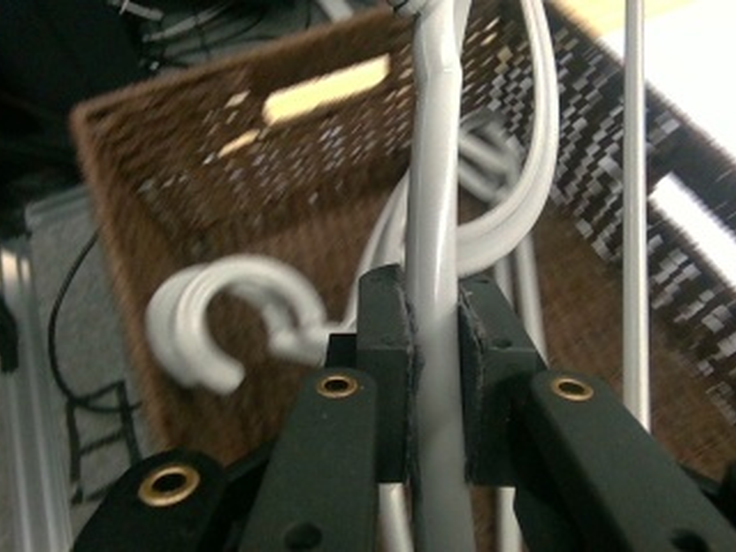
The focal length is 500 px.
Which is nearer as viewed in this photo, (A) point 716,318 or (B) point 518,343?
(B) point 518,343

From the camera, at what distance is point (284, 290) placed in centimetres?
23.4

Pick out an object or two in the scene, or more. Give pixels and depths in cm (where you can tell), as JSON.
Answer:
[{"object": "curled hook", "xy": [192, 313], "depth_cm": 21.0}, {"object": "hanger", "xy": [433, 231]}]

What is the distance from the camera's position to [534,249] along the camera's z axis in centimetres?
33.3

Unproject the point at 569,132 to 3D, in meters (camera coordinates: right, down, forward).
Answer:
(0.126, -0.090, 0.308)

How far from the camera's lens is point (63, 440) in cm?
94.1

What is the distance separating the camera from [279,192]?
0.345 m

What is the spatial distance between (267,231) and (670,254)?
0.248 meters

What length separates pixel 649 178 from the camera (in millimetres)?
262

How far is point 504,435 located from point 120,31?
51.82 inches

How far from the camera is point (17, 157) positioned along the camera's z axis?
1.098 meters

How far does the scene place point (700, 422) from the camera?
276mm

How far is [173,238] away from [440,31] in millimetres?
254

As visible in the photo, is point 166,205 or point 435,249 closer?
point 435,249

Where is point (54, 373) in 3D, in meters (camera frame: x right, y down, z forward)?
(-0.623, 0.194, 1.001)

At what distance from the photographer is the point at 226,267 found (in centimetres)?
22.7

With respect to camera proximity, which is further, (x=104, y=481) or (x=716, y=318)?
(x=104, y=481)

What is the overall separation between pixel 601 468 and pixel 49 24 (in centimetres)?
126.6
